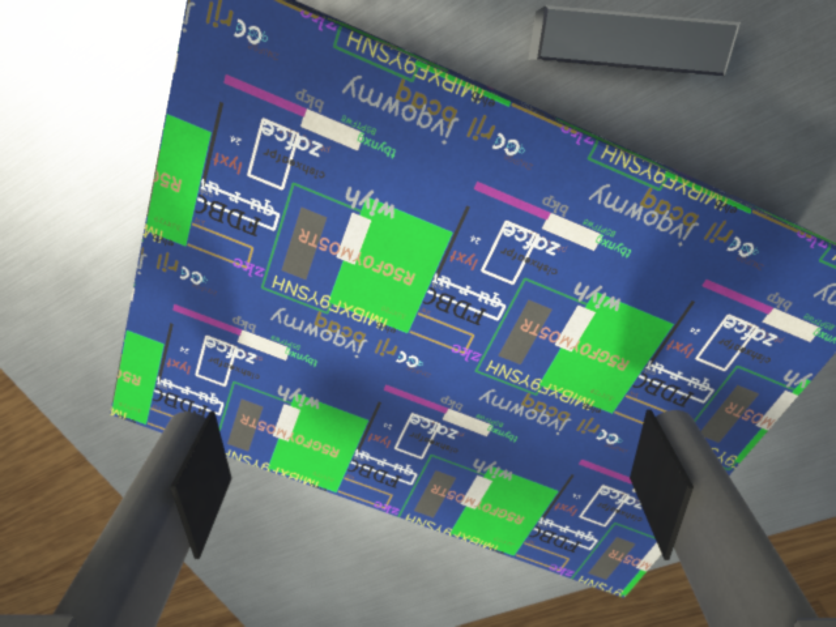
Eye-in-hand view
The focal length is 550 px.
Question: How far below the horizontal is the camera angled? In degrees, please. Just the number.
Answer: 65

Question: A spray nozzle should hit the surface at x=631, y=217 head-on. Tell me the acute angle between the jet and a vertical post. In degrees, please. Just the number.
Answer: 0

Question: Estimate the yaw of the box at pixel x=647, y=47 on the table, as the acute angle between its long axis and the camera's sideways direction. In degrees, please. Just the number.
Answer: 5

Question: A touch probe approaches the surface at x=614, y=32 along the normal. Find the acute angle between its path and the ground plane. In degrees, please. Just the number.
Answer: 90

